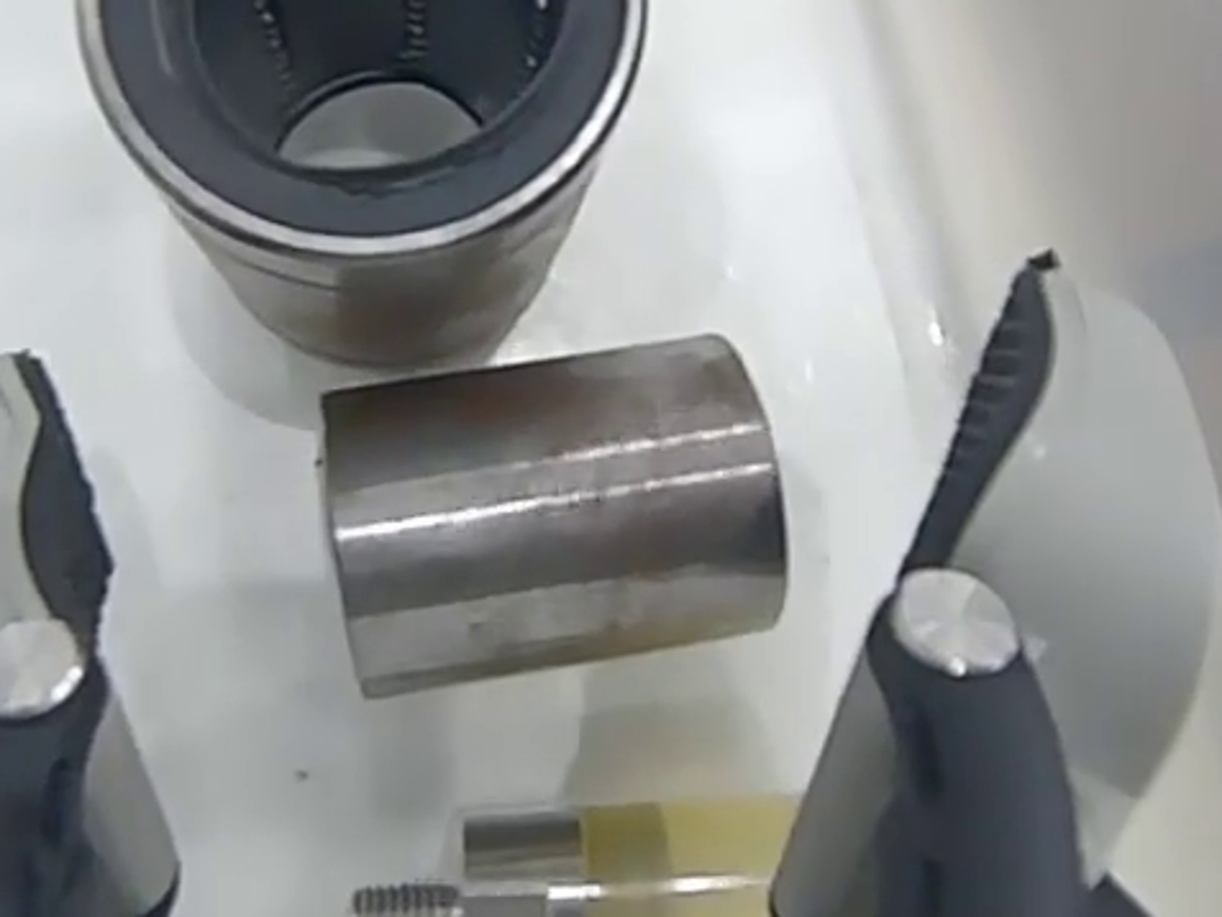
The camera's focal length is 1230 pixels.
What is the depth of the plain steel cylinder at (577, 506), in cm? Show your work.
Physical size ≈ 4.9 cm
Edge pixels: (331, 547), (778, 473)
Size in the image = √((778 − 331)² + (547 − 473)²) = 453 px
Depth = focal length × physical size / size in the image = 1230 × 4.9 / 453 = 13.3 cm
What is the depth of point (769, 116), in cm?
18.3
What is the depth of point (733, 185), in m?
0.181
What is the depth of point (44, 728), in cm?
8.3
